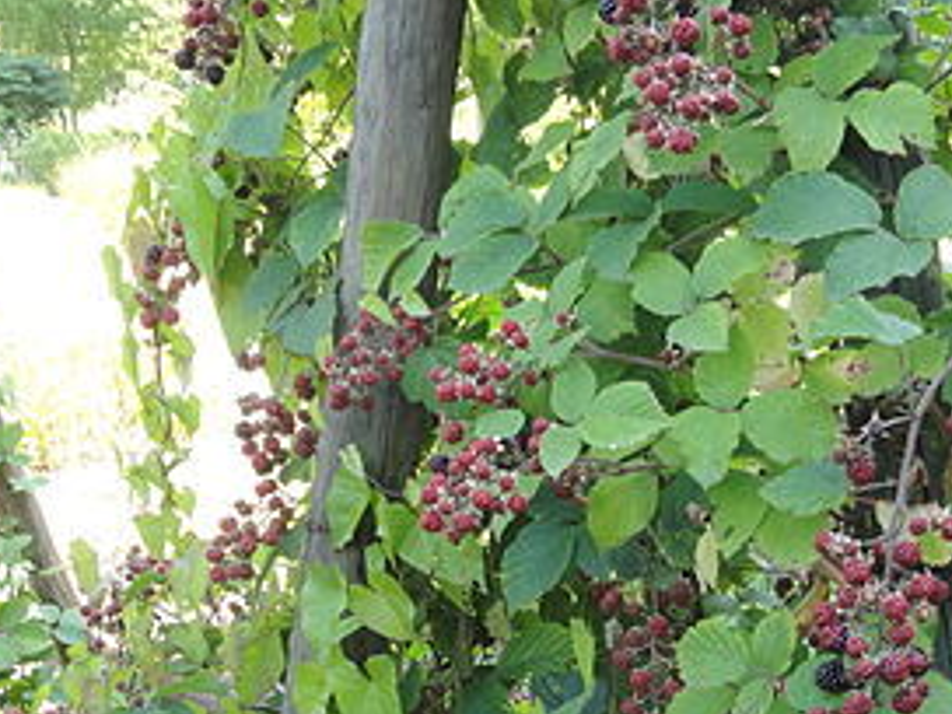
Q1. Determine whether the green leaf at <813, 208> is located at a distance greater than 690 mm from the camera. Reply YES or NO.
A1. YES

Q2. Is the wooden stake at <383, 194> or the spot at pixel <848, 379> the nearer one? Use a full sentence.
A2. In the comparison between the wooden stake at <383, 194> and the spot at pixel <848, 379>, the closer to the camera is the spot at pixel <848, 379>.

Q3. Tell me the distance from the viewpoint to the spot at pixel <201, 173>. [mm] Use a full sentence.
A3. Along the camera's viewing axis, the spot at pixel <201, 173> is 1990 mm out.

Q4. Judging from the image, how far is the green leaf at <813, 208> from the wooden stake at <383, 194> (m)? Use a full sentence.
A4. The direct distance between the green leaf at <813, 208> and the wooden stake at <383, 194> works out to 0.484 m.

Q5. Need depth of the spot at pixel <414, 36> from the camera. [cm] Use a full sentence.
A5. The spot at pixel <414, 36> appears at a camera distance of 191.8 cm.

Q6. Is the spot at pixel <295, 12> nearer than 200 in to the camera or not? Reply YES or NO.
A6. YES

